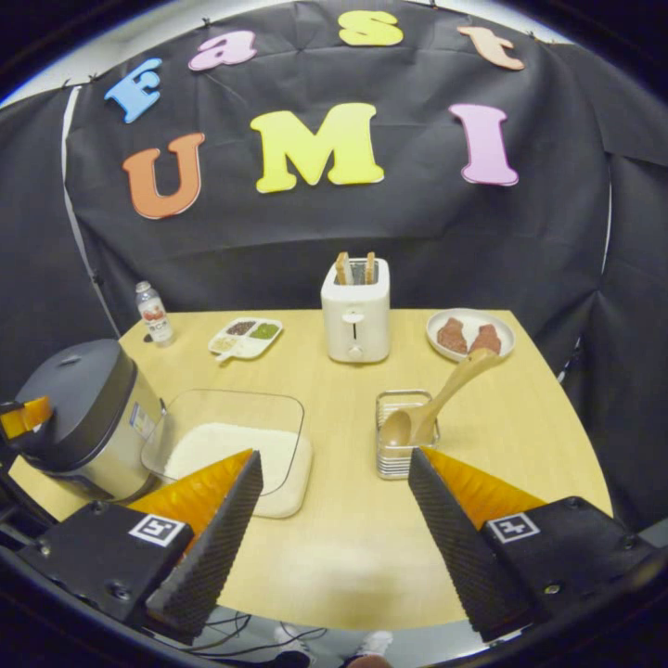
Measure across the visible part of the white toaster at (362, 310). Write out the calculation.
Real size ≈ 12.0 cm
Endpoints: (323, 310), (389, 310)
Apparent size = 389 - 323 = 66 px
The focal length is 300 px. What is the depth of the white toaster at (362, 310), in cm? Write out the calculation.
Distance = focal length · real size / apparent size = 300 · 12.0 / 66 = 54.5 cm
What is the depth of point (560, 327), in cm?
81.1
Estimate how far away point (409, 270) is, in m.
0.828
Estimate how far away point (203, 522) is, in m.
0.077
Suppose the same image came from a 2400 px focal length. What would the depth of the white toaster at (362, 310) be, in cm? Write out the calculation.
Distance = focal length · real size / apparent size = 2400 · 12.0 / 66 = 436.4 cm
